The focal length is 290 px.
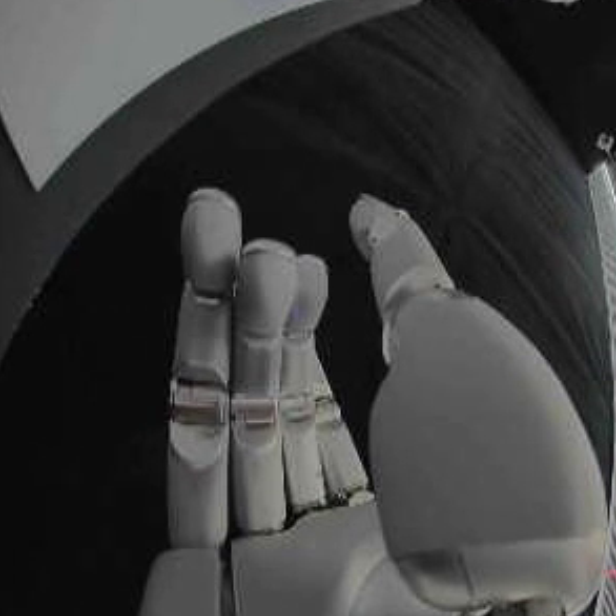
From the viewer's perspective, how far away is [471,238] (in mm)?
977

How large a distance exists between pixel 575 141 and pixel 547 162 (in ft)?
4.022

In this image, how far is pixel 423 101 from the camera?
1.105 meters

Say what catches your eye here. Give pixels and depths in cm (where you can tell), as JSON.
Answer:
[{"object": "table", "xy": [404, 129], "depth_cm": 100.6}, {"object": "board", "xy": [112, 5]}]

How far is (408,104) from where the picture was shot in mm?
1063

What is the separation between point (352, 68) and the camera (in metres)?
1.006

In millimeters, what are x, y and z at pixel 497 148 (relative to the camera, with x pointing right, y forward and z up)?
(985, 1239, 736)

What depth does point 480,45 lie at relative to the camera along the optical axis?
1.601m

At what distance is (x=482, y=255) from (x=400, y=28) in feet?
3.693

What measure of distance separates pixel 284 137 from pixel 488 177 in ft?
3.217

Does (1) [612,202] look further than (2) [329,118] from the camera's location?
Yes

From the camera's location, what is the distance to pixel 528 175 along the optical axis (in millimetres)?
1309

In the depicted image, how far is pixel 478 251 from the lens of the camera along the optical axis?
0.975 metres

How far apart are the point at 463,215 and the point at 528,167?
2.982 ft

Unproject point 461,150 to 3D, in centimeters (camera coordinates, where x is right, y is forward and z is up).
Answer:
(66.8, 110.5, 60.0)

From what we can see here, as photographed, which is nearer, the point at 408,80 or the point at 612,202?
the point at 408,80

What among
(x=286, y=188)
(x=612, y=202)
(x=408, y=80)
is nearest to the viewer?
(x=286, y=188)

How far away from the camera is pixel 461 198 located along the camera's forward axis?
101.6cm
